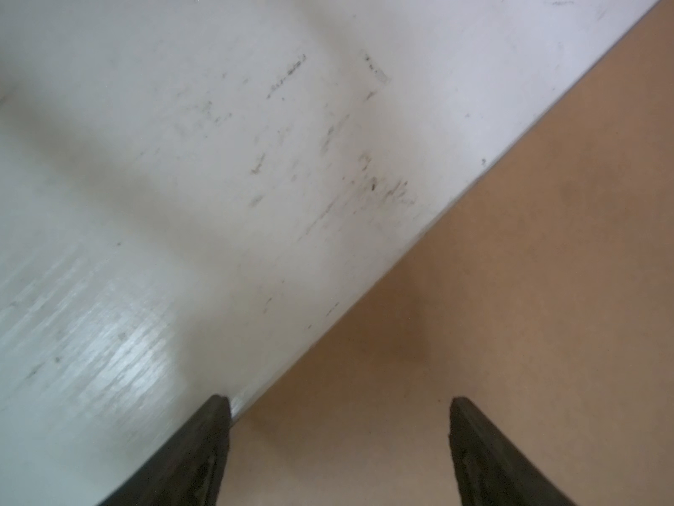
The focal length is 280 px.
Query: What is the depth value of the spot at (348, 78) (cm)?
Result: ~10.3cm
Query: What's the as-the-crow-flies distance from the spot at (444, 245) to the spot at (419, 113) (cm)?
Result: ~5.0cm
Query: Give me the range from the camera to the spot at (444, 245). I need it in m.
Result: ~0.117m
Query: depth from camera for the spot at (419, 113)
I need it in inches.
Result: ~4.4in
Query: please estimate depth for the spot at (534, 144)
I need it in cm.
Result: ~12.7cm
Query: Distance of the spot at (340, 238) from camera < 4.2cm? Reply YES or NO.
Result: NO
